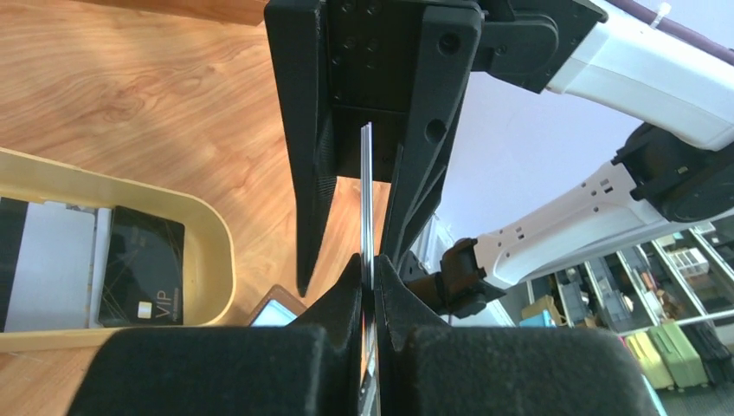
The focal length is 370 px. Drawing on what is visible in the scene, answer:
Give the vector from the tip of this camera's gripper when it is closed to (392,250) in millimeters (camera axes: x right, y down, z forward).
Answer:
(9, -2, 12)

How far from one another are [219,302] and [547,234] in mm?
348

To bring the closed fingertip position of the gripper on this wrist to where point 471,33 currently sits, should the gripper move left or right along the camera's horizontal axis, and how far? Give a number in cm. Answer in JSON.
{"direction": "right", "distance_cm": 3.5}

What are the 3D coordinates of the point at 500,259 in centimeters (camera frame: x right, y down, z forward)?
(15.7, 5.9, 46.1)

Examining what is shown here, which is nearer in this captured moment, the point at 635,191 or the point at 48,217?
the point at 48,217

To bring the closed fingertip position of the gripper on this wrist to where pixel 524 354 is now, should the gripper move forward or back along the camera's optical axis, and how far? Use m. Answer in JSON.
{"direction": "back", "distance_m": 0.117}

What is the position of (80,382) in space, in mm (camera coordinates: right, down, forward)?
(-24, 14, 31)

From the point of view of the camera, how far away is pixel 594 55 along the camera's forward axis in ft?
0.765

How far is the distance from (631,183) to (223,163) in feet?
1.349

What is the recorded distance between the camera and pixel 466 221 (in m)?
0.851

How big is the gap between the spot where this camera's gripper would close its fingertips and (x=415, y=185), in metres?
0.036

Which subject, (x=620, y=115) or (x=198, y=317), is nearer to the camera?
(x=198, y=317)

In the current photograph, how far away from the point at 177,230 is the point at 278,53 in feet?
0.702

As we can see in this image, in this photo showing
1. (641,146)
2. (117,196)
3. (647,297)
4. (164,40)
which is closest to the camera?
(117,196)

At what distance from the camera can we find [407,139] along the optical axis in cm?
15.2

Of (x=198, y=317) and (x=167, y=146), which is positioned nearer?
(x=198, y=317)

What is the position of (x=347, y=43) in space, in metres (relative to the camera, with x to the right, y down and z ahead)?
(-0.011, -0.069, 0.154)

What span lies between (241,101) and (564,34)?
14.19 inches

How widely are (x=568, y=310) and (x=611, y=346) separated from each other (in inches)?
181.63

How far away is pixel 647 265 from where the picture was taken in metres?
3.921

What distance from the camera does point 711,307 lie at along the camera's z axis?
346.8 cm

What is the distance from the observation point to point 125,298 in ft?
0.814

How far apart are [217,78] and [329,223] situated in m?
0.220

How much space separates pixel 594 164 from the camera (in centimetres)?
70.7

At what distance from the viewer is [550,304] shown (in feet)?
13.040

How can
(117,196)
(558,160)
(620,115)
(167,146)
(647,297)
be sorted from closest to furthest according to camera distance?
(117,196) → (167,146) → (620,115) → (558,160) → (647,297)

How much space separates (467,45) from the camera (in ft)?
0.437
